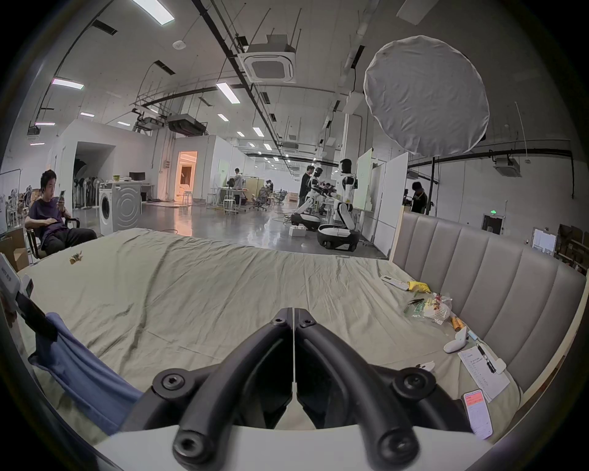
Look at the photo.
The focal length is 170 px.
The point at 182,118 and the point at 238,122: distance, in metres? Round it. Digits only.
2.51
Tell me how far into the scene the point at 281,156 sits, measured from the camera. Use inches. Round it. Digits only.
270
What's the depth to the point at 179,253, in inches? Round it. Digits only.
30
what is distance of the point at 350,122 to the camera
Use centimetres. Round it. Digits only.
521
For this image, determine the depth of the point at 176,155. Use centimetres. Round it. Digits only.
577
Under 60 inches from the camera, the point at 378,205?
no
